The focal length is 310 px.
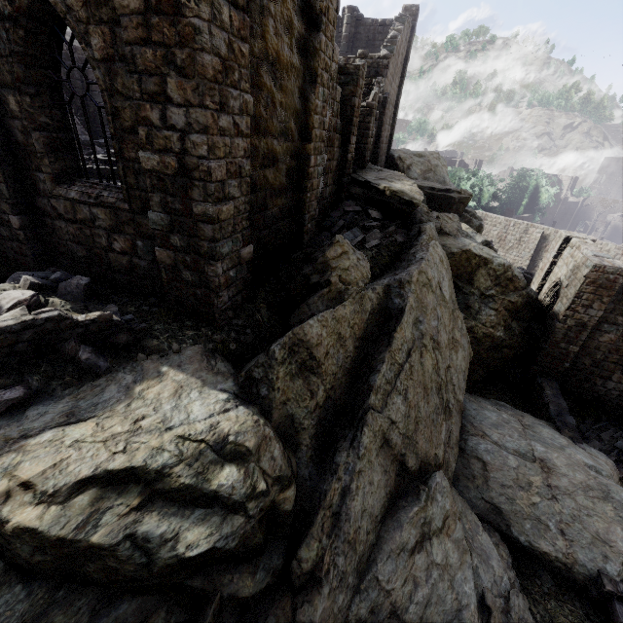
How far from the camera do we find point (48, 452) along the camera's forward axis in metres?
3.84

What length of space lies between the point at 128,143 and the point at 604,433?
796 inches

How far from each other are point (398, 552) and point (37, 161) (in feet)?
35.3

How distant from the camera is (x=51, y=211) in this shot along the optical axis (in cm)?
689

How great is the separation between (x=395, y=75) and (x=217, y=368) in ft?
92.2

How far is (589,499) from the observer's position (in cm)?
948

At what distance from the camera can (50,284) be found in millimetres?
6074

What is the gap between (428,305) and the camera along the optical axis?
9938mm

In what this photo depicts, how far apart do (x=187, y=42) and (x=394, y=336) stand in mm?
6927

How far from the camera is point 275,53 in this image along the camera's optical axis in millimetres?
6387

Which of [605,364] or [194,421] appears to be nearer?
[194,421]

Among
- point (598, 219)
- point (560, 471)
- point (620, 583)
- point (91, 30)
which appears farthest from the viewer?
point (598, 219)

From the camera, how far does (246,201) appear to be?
20.2 feet

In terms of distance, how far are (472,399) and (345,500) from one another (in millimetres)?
10419

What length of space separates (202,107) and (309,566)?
6.92 m

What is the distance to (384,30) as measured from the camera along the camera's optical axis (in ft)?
85.8

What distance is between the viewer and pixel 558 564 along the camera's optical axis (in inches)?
345

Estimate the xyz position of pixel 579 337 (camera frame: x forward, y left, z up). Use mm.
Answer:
(14664, -12625, -1214)

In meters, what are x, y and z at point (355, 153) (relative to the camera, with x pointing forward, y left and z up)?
(17.39, -2.47, 8.83)

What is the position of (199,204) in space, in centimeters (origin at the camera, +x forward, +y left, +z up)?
(521, 188, 178)

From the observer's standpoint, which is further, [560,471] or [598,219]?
[598,219]

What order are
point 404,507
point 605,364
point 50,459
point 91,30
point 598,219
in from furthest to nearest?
point 598,219
point 605,364
point 404,507
point 91,30
point 50,459

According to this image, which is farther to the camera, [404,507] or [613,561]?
[613,561]
